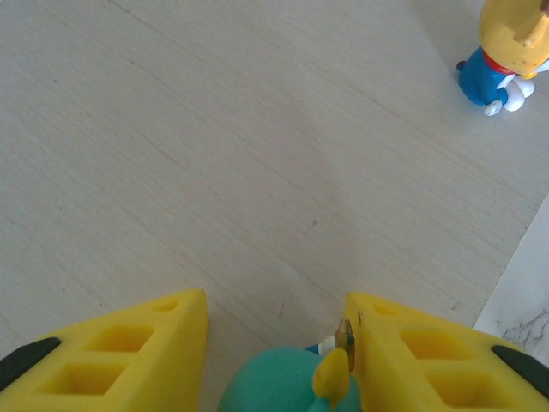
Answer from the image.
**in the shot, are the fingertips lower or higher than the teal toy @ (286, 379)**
higher

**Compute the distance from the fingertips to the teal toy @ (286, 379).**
1.5 in

